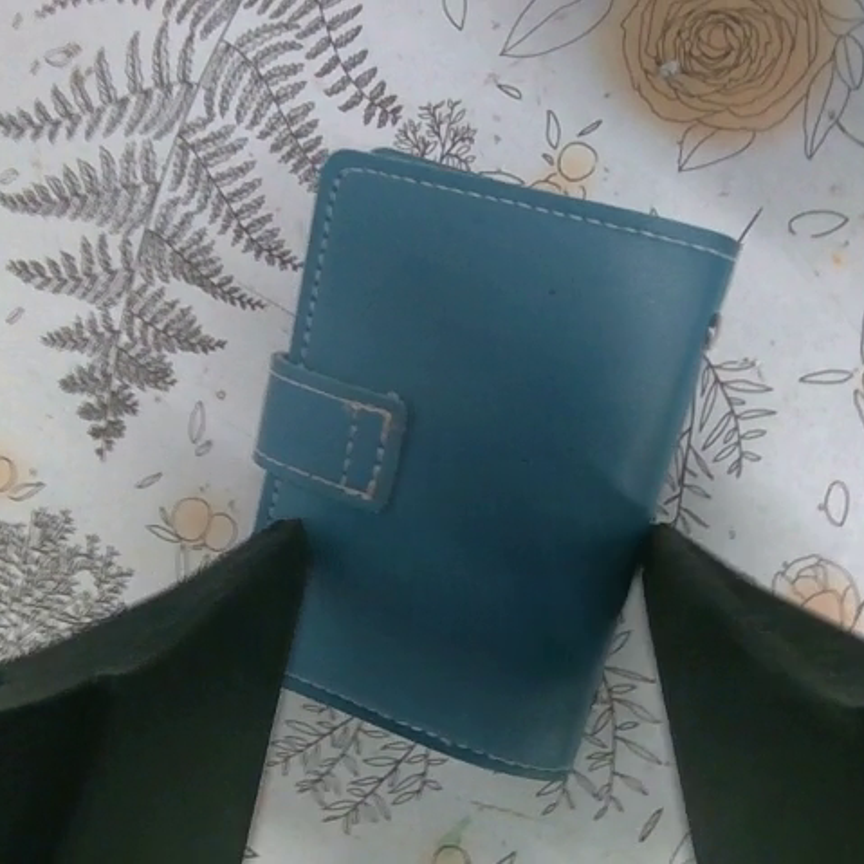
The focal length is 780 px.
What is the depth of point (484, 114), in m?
0.166
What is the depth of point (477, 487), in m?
0.139
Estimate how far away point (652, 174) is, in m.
0.159
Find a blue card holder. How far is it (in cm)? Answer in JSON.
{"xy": [480, 386], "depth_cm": 13.9}
